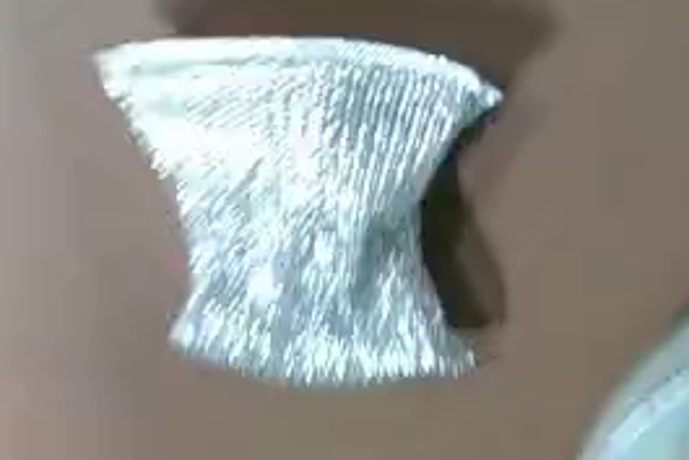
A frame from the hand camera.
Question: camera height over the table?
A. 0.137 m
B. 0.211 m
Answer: B

